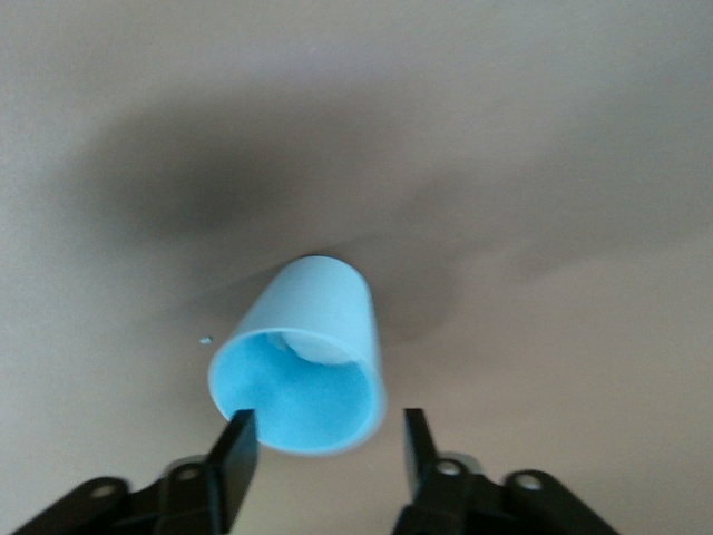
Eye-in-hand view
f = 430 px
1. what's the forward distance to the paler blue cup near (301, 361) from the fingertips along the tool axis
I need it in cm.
7.4 cm
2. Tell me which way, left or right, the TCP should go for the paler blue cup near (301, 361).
left
